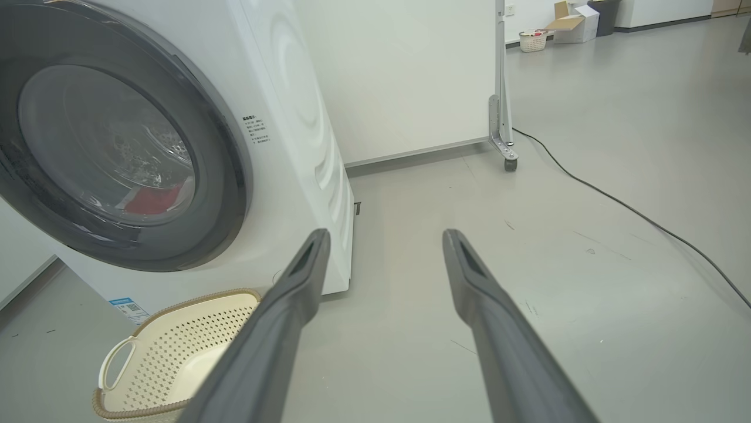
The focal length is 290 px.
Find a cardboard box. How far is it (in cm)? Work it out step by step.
Pixel: (575, 27)
Edges: (554, 21), (597, 29)
Size in pixels = √((597 - 554)² + (29 - 21)²) = 44 px
True size ≈ 35.9 cm
Depth = focal length · true size / size in pixels = 290 · 35.9 / 44 = 236.6 cm
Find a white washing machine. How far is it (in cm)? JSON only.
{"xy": [173, 174], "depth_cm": 55.4}
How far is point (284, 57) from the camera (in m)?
0.507
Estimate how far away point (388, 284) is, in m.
0.688
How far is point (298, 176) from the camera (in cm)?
48.8
